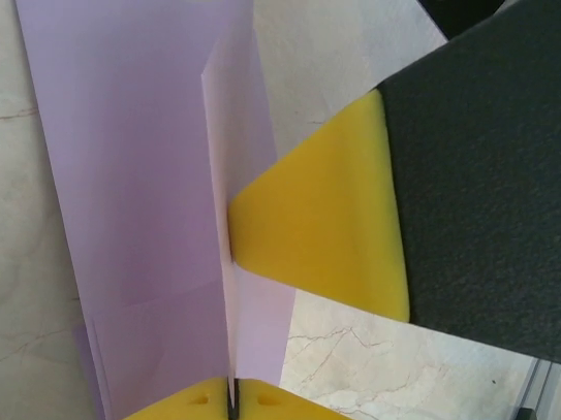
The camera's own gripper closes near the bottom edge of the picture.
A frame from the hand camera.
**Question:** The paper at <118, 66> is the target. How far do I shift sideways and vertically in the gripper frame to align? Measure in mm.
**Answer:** The sideways and vertical offset from the gripper's axis to the paper at <118, 66> is 35 millimetres left and 69 millimetres up.

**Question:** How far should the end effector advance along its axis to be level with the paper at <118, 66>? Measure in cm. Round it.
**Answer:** Counting only the direction the gripper points, the paper at <118, 66> is ahead of the jaw tips by 7 centimetres.

